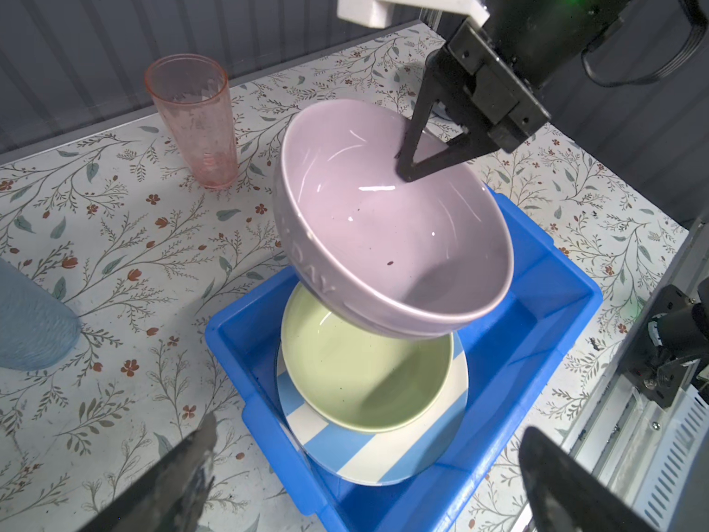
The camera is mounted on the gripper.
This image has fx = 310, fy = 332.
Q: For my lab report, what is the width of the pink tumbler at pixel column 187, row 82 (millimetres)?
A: 74 mm
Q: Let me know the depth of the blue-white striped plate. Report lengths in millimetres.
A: 292 mm
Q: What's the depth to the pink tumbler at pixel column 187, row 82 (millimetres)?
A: 377 mm
